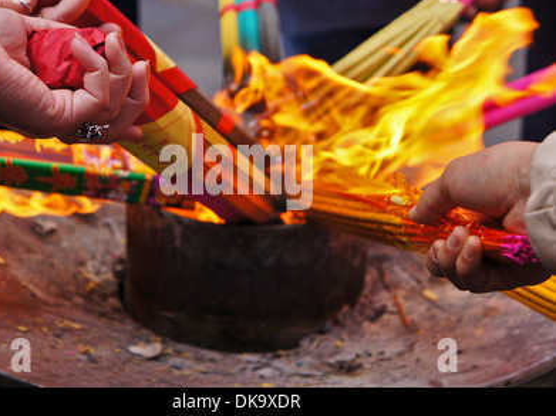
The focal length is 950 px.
**What does the bundle of incense sticks @ (405, 232) measure across?**
0.06 meters

**Hey, how wide's the burning incense @ (182, 134)?**
0.06 meters

**I want to know how far the bundle of incense sticks @ (405, 232) is from the camera.**
0.89 meters

